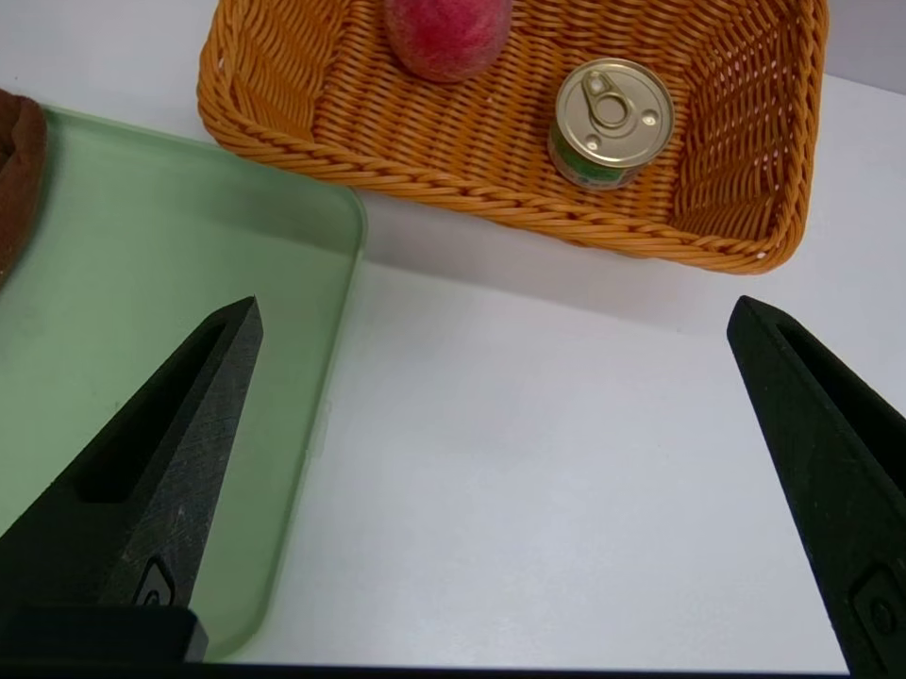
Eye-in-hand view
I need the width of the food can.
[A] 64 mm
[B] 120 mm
A
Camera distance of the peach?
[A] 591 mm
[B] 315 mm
B
